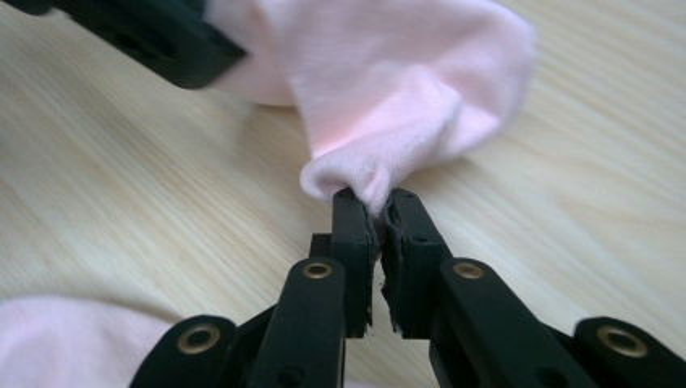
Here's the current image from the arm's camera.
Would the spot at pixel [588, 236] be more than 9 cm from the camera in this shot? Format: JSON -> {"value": true}
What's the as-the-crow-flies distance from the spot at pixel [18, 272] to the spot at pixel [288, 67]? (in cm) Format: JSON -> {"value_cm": 12.2}
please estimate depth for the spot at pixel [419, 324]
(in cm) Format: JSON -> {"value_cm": 7.6}
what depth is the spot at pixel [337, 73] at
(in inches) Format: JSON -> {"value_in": 4.6}
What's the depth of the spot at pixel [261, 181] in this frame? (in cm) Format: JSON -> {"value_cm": 14.0}
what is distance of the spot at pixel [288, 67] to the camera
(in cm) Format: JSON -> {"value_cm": 11.2}
